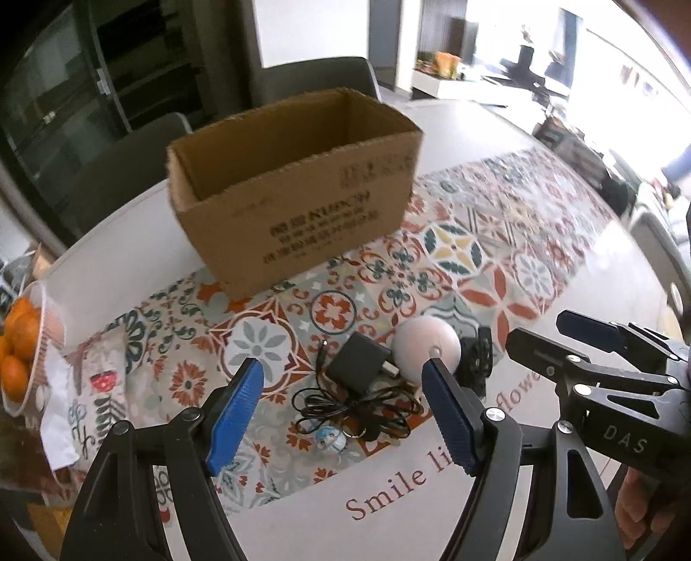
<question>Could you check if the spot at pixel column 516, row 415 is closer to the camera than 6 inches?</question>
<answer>no</answer>
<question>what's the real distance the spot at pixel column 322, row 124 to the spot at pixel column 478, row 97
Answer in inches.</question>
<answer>115.5 inches</answer>
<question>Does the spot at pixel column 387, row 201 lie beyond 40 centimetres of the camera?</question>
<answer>no</answer>
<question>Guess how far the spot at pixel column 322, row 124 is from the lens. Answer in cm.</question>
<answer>29.6 centimetres</answer>
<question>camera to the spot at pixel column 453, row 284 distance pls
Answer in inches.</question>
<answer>11.8 inches</answer>
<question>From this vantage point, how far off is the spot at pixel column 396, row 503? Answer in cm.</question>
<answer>19.0 centimetres</answer>
